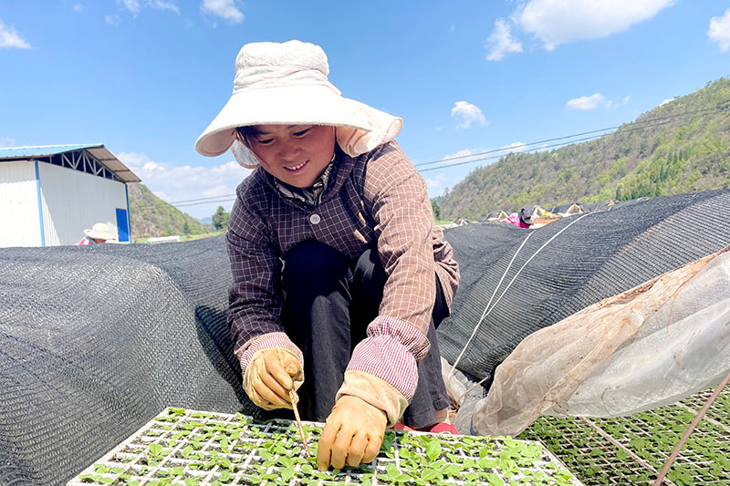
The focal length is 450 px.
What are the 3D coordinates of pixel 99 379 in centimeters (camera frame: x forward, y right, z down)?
(89, -53, 27)

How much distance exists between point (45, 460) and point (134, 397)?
24cm

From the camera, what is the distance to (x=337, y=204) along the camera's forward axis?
1.08 meters

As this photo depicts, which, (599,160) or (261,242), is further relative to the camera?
(599,160)

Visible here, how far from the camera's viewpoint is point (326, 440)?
66 cm

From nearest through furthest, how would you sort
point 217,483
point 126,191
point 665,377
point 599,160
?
point 217,483 → point 665,377 → point 126,191 → point 599,160

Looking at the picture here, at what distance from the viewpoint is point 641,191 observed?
85.3 ft

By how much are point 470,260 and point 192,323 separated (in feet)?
5.31

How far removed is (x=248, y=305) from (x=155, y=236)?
3462cm

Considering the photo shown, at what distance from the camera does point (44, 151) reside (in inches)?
388

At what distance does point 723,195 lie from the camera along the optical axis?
4.63ft

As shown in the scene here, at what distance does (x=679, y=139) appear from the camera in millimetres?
32781

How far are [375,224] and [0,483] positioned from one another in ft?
2.65

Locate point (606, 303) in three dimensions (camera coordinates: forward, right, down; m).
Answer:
(1.07, 0.58, 0.14)

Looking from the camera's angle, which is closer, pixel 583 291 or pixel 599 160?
pixel 583 291

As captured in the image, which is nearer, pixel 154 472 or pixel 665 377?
pixel 154 472

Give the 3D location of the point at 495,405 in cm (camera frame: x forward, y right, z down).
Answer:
(113, 33, 41)

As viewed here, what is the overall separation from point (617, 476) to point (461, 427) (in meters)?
0.42

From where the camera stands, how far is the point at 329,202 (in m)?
1.08

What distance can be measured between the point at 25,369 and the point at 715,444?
155 cm

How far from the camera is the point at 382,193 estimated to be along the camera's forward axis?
999 mm

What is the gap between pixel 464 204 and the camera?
51.6 m

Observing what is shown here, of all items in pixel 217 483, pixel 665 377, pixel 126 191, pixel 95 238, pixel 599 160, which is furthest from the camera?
pixel 599 160
